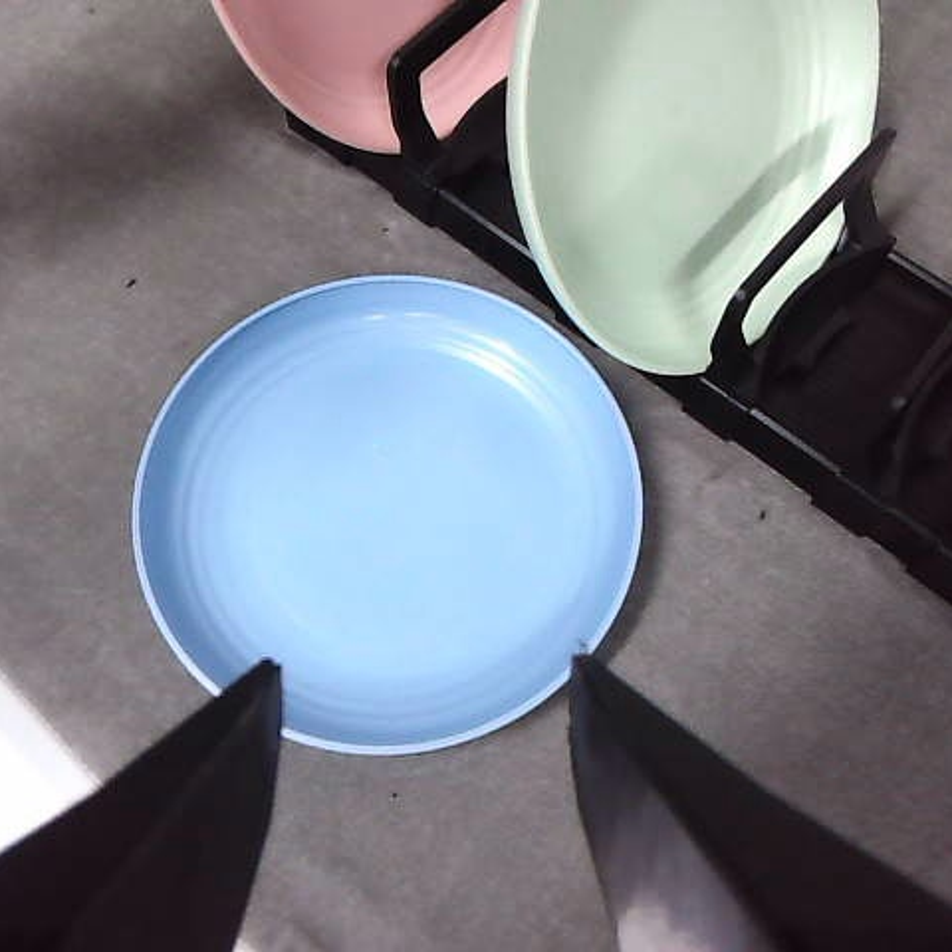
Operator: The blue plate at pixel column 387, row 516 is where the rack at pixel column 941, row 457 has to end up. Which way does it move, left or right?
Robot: left
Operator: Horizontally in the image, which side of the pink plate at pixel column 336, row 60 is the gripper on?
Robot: right
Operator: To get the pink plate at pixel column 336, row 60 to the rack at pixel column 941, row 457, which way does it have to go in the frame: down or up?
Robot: down
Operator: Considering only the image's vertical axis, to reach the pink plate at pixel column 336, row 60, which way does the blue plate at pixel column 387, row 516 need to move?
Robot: up
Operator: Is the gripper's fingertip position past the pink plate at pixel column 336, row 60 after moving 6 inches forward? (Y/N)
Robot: N
